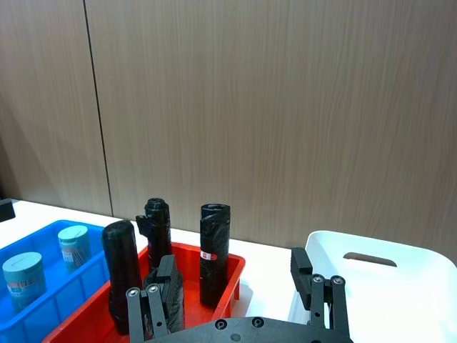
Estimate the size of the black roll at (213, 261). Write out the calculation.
Real size ≈ 16.4 cm
Opposite edges: (213, 306), (215, 204)
Apparent size = √((215 − 213)² + (306 − 204)²) = 102 px
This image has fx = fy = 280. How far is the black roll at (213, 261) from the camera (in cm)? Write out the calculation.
Distance from the camera = focal length × real size / apparent size = 280 × 16.4 / 102 = 45.0 cm
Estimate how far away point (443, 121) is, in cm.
46.3
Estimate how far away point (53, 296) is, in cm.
38.3
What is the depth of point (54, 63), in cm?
66.2
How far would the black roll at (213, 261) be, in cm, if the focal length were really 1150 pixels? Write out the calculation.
Distance from the camera = focal length × real size / apparent size = 1150 × 16.4 / 102 = 184.9 cm
